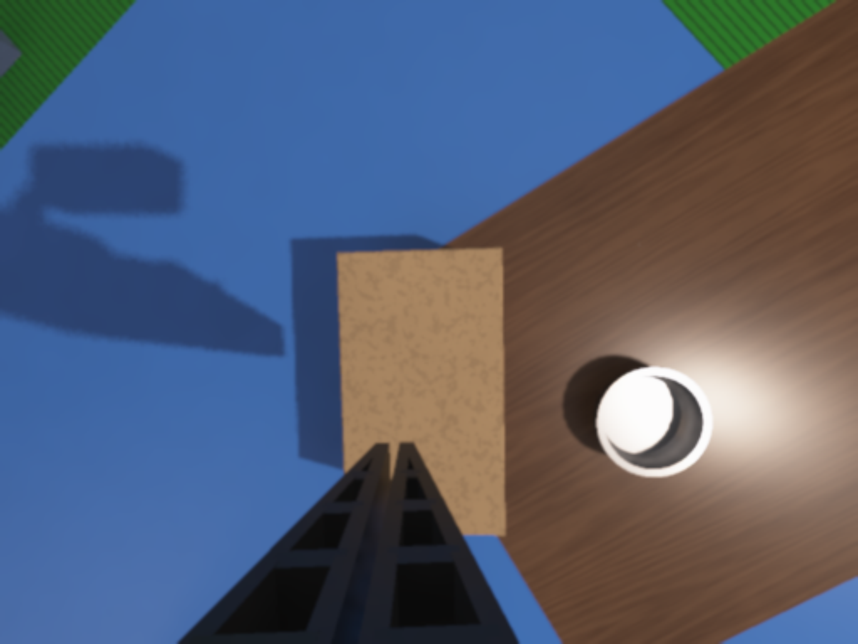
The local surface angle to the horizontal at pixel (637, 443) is 1 degree.
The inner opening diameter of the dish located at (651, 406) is 0.053 metres.
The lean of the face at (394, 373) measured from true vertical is 90 degrees.
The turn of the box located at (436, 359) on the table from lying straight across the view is 89 degrees.
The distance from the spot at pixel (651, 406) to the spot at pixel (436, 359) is 0.138 metres.
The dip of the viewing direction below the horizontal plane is 86 degrees.
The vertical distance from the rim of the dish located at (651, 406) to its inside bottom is 0.013 metres.
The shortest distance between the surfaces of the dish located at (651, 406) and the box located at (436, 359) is 0.057 metres.
